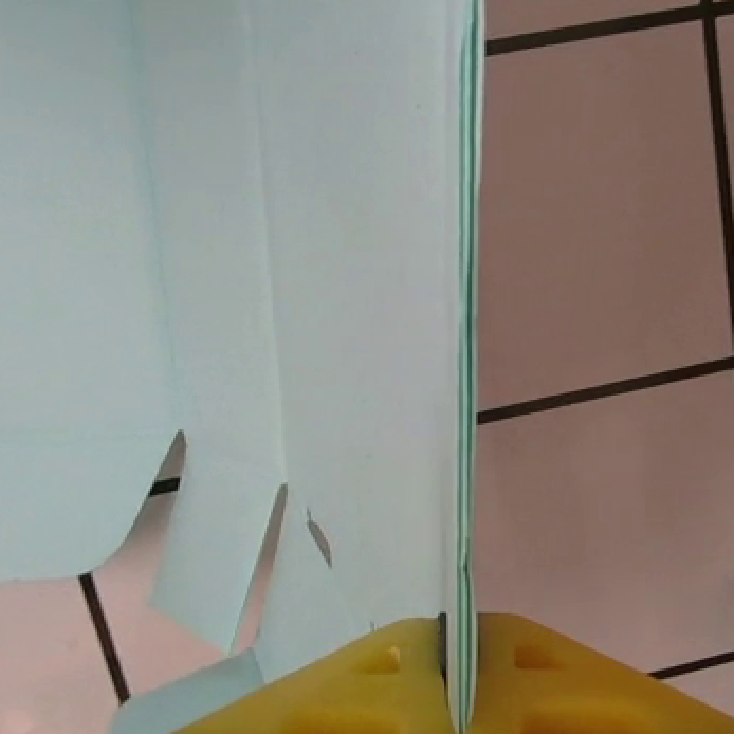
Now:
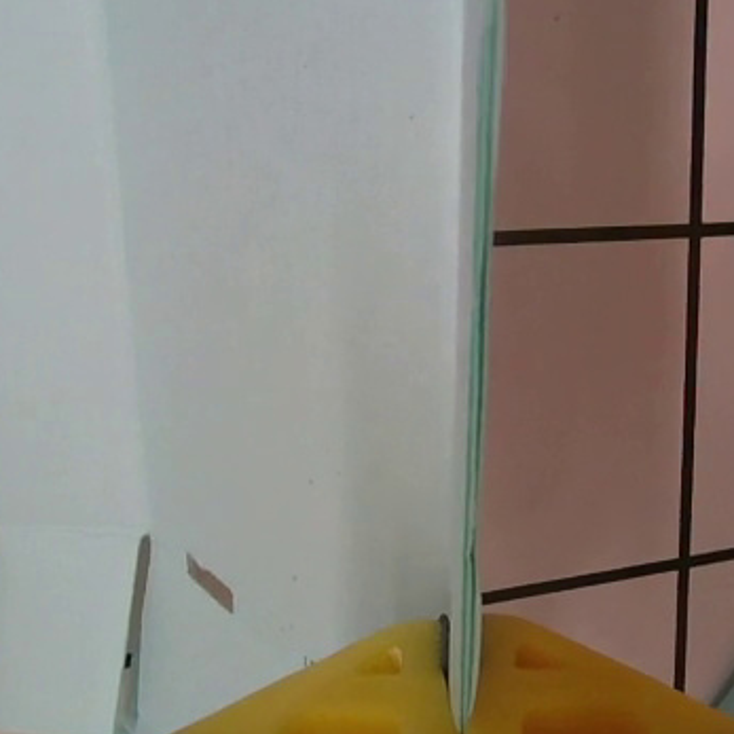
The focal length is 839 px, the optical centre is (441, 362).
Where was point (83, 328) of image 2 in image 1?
[124, 176]
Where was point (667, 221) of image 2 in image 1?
[674, 5]
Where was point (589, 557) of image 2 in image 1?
[637, 360]
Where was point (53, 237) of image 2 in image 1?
[86, 97]
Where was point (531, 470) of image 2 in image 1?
[565, 276]
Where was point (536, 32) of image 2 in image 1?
out of view
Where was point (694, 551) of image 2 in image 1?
out of view
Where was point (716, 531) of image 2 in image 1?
out of view
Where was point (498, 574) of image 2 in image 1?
[544, 381]
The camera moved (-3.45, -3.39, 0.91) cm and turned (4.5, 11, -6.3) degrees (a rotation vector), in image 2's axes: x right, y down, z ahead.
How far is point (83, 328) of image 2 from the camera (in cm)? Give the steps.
Match in image 1: (124, 176)
Lens distortion: small
Without the rotation = (124, 176) rotated by (-4.5, -11, 6.3) degrees = (-48, 184)
Disparity in y = 184 − 328 = -144 px
Pixels from centre = 184 − 362 = -178 px
Depth = (focal length × move down − pixels from centre × move ahead) ÷ disparity = (839 × (-3.39) − (-178) × 0.91) ÷ (-144) = (-2844.21 − (-161.98)) ÷ (-144) = -2682.23 ÷ (-144) = 18.6 cm
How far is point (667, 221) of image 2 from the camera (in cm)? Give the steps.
Match in image 1: (674, 5)
Lens distortion: small
Without the rotation = (674, 5) rotated by (-4.5, -11, 6.3) degrees = (535, 109)
Disparity in x = 535 − 667 = -132 px
Pixels from centre = 535 − 441 = 94 px
Depth = (focal length × move right − pixels from centre × move ahead) ÷ disparity = (839 × (-3.45) − 94 × 0.91) ÷ (-132) = (-2894.55 − 85.54) ÷ (-132) = -2980.09 ÷ (-132) = 22.6 cm
